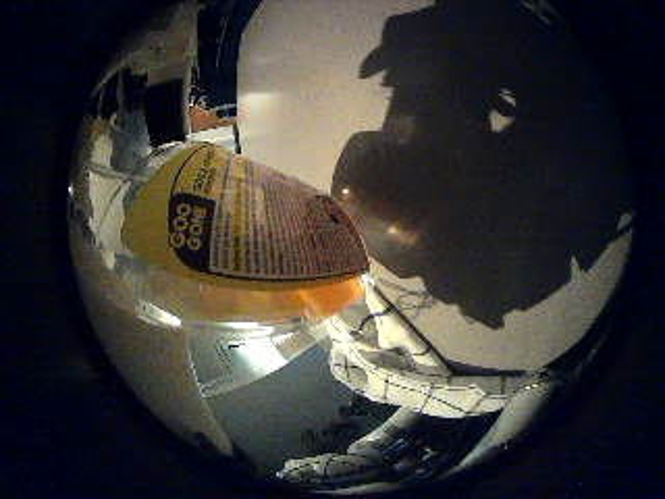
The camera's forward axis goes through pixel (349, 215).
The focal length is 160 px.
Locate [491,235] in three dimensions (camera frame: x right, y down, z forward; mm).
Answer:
(62, 12, 56)

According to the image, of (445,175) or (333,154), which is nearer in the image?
(445,175)

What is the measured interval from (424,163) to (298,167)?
136mm

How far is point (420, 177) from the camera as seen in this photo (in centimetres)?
7.4

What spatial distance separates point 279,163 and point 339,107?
14.4 cm

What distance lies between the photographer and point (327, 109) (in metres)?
0.105

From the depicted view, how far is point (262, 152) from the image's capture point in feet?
0.835

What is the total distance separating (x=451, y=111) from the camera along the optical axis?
0.053 meters

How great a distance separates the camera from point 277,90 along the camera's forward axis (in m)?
0.152

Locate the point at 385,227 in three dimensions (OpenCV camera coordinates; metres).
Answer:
(0.021, 0.012, 0.102)

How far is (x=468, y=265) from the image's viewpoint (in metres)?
0.067

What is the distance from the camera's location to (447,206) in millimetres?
69

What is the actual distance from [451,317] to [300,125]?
20.3cm

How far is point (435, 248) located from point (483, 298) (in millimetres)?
42

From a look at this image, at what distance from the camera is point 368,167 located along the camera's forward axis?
0.317ft

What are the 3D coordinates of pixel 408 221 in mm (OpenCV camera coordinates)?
(31, 7, 88)

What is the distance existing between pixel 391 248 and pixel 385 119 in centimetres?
8.0

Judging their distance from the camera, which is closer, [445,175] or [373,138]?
[445,175]

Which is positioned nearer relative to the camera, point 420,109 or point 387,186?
point 420,109

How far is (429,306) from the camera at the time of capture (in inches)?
3.69

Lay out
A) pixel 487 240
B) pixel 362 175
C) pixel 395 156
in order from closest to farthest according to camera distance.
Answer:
pixel 487 240, pixel 395 156, pixel 362 175

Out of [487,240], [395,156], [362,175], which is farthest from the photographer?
[362,175]

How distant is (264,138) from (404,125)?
0.245 m
